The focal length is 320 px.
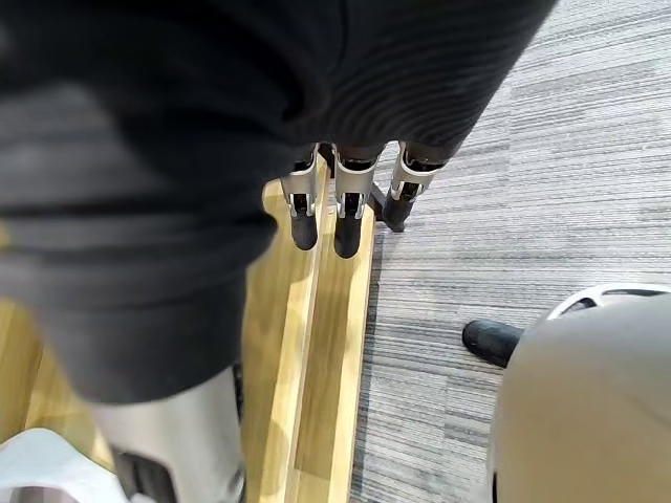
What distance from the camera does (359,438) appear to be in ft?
1.87

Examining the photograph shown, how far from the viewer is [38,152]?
3.7 cm

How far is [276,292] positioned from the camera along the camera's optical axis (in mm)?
368

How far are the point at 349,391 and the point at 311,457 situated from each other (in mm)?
114

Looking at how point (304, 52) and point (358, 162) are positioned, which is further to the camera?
point (358, 162)

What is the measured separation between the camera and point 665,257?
42.1cm

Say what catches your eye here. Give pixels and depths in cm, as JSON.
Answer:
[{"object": "grey striped floor", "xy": [461, 263], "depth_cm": 54.5}]

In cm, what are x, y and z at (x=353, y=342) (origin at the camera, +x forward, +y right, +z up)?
(51.4, 4.5, -12.8)

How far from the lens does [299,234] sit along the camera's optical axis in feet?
0.52

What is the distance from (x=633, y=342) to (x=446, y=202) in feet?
1.60

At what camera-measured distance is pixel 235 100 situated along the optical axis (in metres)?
0.04

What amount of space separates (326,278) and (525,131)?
0.43 metres

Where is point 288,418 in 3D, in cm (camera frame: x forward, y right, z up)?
(34.8, -4.1, -17.1)

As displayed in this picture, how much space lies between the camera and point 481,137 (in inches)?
22.50

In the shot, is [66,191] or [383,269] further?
[383,269]

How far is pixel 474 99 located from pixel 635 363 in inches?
4.86

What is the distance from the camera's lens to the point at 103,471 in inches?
9.48

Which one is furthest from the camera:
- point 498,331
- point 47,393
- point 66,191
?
point 498,331
